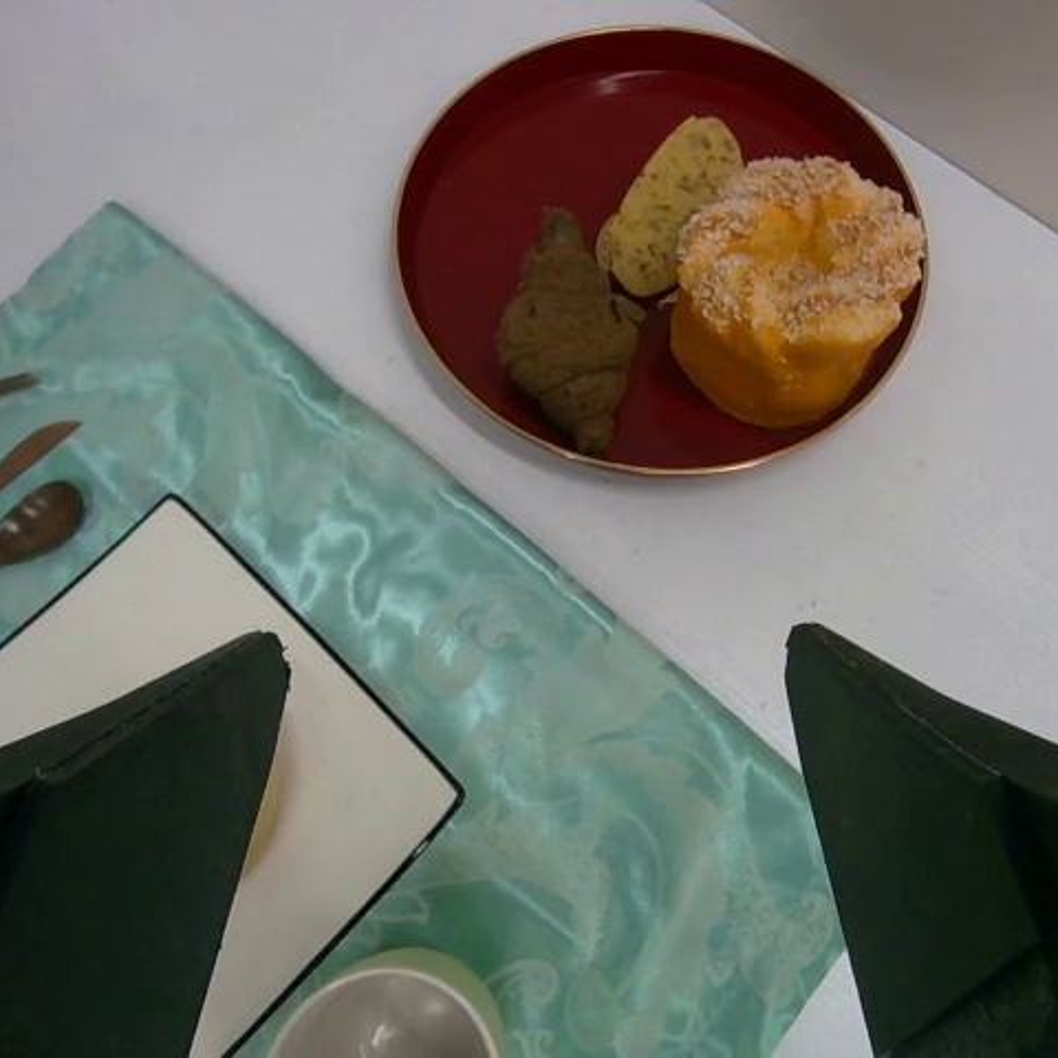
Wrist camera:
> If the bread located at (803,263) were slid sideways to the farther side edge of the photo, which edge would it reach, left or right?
left
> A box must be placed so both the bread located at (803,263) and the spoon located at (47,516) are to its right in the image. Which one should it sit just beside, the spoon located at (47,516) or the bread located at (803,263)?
the spoon
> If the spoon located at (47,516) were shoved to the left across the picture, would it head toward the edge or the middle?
the edge
